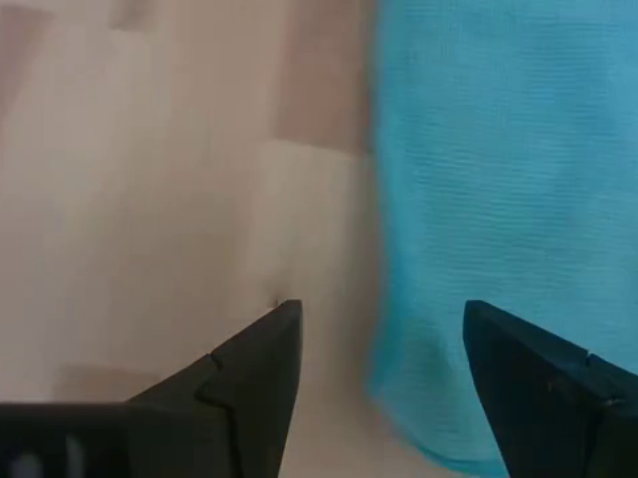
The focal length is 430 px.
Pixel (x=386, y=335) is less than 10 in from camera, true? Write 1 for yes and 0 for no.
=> 1
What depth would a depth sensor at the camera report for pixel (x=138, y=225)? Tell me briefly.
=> Approximately 5.1 in.
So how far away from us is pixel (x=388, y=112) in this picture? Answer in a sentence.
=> It's about 5.3 in away.
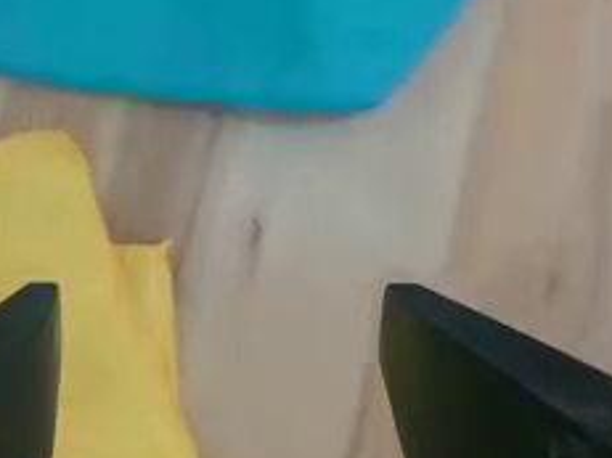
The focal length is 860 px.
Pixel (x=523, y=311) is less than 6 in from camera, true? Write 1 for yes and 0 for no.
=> 0
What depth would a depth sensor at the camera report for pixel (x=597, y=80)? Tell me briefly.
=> Approximately 14.2 in.
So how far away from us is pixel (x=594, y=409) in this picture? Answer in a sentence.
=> It's about 3.1 in away.
